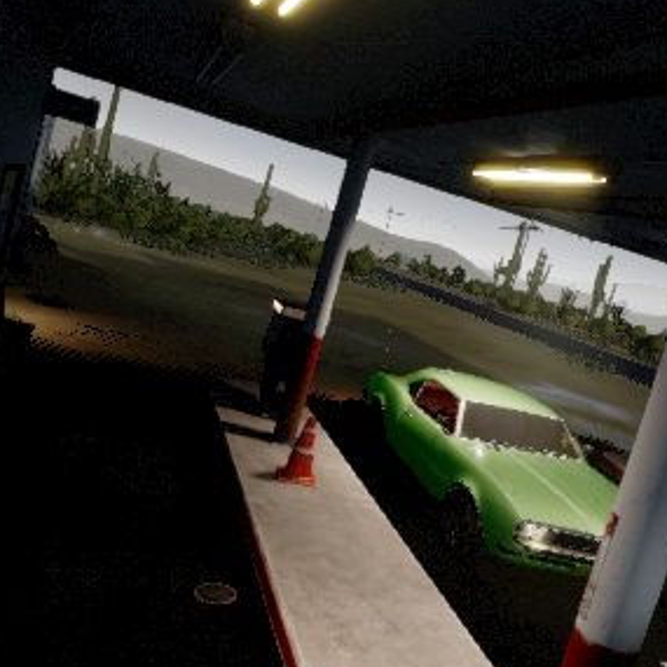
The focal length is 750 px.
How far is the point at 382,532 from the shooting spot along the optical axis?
726 cm

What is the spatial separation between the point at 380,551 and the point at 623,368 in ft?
101

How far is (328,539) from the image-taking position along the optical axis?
22.3 ft

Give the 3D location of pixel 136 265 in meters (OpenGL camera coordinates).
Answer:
(-6.42, 2.28, -25.57)

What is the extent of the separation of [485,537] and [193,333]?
999cm

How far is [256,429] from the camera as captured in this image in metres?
9.50

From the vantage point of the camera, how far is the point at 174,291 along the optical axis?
21.6 meters

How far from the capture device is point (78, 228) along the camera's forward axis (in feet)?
123

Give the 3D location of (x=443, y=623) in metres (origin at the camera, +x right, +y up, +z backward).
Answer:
(0.87, -2.25, -5.78)

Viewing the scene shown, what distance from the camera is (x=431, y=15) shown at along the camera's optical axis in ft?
14.7

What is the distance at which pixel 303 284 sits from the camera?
37510mm

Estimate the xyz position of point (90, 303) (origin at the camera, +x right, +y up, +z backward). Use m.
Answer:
(-4.96, 0.65, -16.01)

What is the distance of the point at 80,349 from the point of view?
11.9m

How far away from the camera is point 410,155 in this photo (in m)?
12.0
